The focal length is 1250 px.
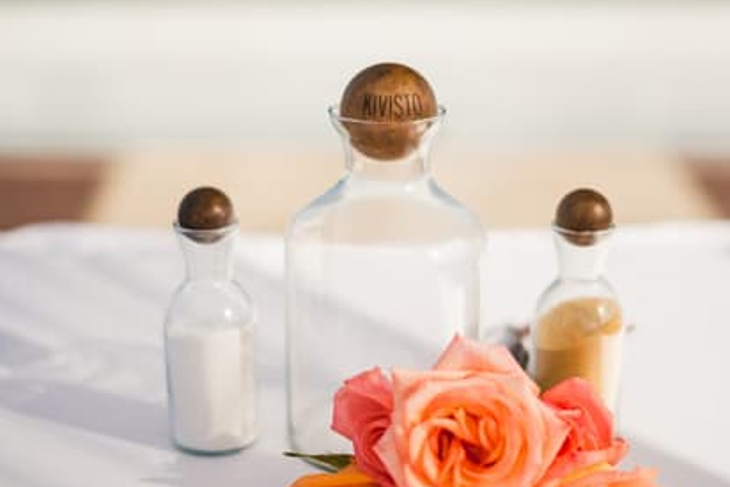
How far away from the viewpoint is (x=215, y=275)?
826mm

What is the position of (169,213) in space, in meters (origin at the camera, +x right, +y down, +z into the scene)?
(-0.46, -0.07, 2.93)

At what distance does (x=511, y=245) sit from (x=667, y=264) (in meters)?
0.15

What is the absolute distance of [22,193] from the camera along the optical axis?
3.14 metres

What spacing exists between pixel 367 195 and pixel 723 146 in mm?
2963

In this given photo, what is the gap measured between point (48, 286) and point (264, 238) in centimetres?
23

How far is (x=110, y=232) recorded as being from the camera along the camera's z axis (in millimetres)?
1285

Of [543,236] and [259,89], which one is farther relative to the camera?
[259,89]

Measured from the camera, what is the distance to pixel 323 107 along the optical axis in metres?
3.78

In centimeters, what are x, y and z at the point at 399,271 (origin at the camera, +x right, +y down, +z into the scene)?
(3, 2, 104)

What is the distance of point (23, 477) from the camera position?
0.80m

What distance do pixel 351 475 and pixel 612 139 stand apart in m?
3.09

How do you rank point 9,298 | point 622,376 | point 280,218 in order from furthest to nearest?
point 280,218
point 9,298
point 622,376

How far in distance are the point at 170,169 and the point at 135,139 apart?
0.37m

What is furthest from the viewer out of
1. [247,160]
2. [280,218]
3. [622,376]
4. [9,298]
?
[247,160]

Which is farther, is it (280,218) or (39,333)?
(280,218)

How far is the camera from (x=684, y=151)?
3.52 meters

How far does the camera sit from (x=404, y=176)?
81 centimetres

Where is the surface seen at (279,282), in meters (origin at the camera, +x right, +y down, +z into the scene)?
(-0.08, 0.04, 1.16)

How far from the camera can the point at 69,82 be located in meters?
3.74

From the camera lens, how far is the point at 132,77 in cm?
376

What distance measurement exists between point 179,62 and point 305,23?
397 mm

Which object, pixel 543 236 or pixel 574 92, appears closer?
pixel 543 236
